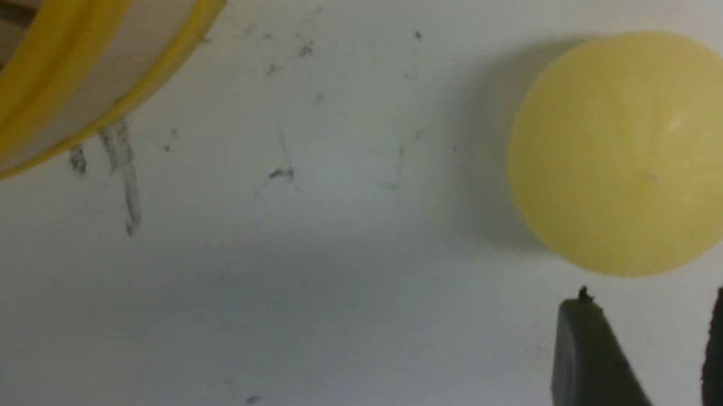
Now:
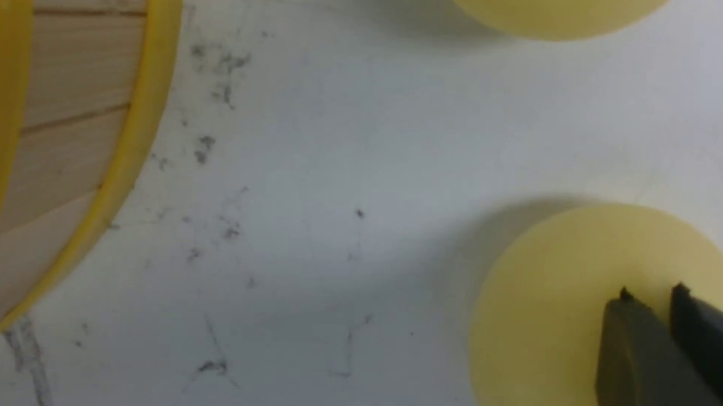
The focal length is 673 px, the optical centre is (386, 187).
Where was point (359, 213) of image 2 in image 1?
[418, 34]
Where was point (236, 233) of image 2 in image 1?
[309, 50]
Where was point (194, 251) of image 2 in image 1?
[272, 66]
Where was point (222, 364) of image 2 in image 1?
[290, 172]
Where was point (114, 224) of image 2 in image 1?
[206, 38]
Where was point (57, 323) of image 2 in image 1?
[149, 129]
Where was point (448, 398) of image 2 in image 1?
[487, 208]
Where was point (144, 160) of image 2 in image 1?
out of view
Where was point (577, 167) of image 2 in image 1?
out of view
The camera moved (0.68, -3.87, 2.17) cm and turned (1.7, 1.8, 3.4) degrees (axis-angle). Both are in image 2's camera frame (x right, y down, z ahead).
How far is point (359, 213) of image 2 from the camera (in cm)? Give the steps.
Match in image 1: (418, 34)
Lens distortion: small
Corrected for the turn = (418, 34) rotated by (-1.7, -1.8, -3.4) degrees = (388, 54)
Shift in y = 54 - 213 = -159 px
Pixels from centre = 54 - 187 = -133 px
Depth = (focal length * move down - pixels from centre * move ahead) / shift = (673 * (-3.87) - (-133) * 2.17) / (-159) = (-2604.51 - (-288.61)) / (-159) = -2315.9 / (-159) = 14.6 cm
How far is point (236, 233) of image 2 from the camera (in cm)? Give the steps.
Match in image 1: (309, 50)
Lens distortion: small
Corrected for the turn = (309, 50) rotated by (-1.7, -1.8, -3.4) degrees = (281, 76)
Shift in y = 76 - 233 = -157 px
Pixels from centre = 76 - 187 = -111 px
Depth = (focal length * move down - pixels from centre * move ahead) / shift = (673 * (-3.87) - (-111) * 2.17) / (-157) = (-2604.51 - (-240.87)) / (-157) = -2363.64 / (-157) = 15.1 cm
